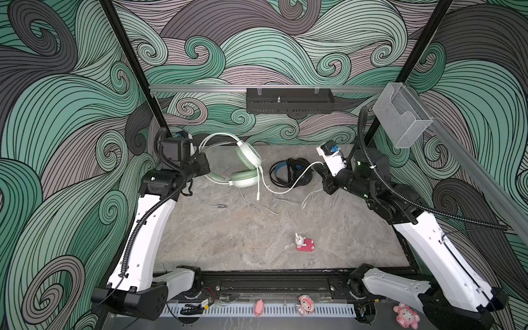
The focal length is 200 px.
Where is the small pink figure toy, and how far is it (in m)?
(259, 306), 0.705 m
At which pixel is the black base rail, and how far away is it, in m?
(342, 280), 0.759 m
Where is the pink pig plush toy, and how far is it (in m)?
(404, 311), 0.675 m
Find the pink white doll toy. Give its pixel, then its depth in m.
(305, 306), 0.685 m
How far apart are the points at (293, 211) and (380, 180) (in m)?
0.589
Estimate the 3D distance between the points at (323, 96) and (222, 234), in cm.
81.5
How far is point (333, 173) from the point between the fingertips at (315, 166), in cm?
10.6
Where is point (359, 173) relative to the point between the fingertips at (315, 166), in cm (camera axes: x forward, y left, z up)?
-18.4, -5.1, -1.3
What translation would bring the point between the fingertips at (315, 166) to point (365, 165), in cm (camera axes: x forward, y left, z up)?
-20.5, -5.5, 0.4
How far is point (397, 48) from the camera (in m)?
0.860
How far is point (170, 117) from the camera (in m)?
1.134
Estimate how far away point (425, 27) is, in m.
0.800
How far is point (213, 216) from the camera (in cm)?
94.4
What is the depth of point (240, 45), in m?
0.855
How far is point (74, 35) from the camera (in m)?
0.614
